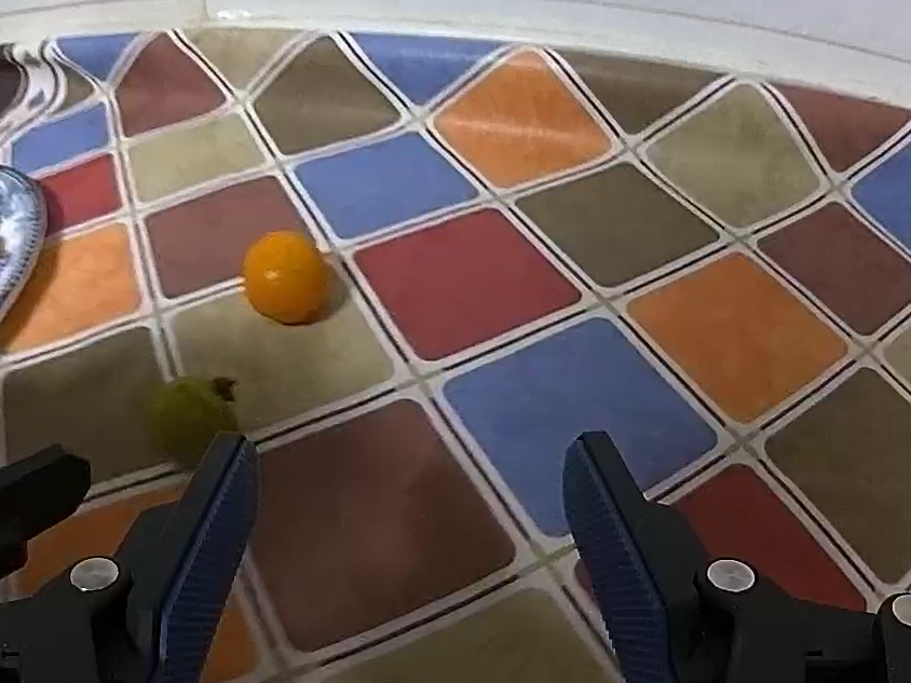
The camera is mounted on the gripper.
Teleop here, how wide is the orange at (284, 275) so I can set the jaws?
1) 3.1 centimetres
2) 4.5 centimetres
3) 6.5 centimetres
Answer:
1)
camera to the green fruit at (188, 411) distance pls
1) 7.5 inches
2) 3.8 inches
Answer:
1)
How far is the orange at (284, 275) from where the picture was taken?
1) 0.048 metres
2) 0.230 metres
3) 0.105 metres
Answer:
2)
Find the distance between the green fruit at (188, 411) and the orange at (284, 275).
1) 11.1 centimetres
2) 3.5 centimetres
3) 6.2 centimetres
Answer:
3)
